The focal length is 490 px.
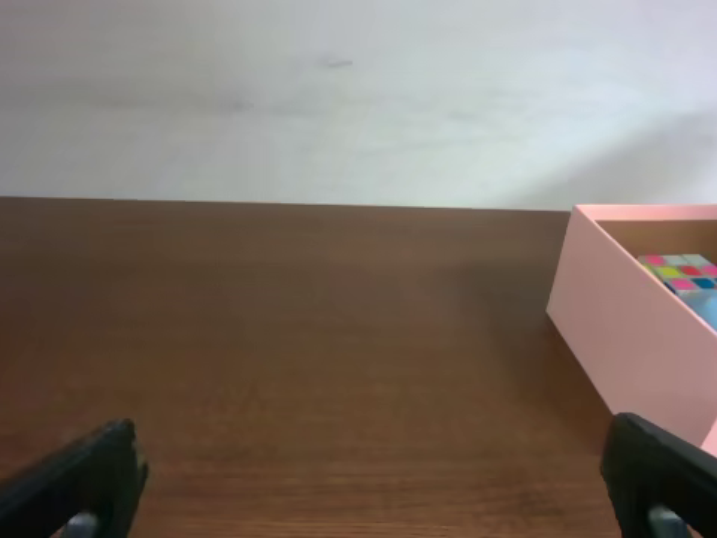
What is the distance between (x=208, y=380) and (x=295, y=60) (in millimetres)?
364

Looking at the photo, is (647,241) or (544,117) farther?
(544,117)

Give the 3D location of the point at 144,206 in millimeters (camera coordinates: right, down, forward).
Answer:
(-264, -77, 608)

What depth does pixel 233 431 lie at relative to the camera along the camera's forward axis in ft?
1.005

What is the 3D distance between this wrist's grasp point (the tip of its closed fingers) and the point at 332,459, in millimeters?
210

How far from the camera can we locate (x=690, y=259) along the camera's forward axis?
385 millimetres

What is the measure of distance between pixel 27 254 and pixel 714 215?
24.88 inches

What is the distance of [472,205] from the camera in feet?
2.026

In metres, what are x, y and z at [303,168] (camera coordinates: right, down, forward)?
(-0.066, -0.124, 0.599)

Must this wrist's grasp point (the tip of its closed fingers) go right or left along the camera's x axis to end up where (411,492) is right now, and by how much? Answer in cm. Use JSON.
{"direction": "right", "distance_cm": 2.7}

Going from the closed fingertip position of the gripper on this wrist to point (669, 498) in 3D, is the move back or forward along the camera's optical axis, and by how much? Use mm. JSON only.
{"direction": "back", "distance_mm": 21}

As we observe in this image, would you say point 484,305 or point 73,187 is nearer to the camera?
point 484,305

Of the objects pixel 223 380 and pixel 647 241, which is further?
pixel 647 241

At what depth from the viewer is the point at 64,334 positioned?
38.9 cm

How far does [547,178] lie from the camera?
1.959 feet

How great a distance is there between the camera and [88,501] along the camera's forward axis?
80mm

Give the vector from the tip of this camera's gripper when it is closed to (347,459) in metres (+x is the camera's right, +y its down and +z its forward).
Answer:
(-0.009, 0.079, 0.193)

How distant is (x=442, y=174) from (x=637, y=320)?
13.57 inches

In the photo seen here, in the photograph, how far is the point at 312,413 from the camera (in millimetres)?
320

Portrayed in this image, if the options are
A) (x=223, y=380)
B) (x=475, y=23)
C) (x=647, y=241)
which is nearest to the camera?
(x=223, y=380)

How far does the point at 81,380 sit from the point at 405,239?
33.4cm

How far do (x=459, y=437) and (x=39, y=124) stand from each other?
1.926 ft

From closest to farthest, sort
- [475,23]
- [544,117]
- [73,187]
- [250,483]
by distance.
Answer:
[250,483] < [475,23] < [544,117] < [73,187]

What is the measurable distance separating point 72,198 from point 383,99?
41.2 centimetres

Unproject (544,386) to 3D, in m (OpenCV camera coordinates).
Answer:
(0.133, 0.084, 0.342)

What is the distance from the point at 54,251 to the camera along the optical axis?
0.505 meters

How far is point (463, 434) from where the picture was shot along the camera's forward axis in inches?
12.02
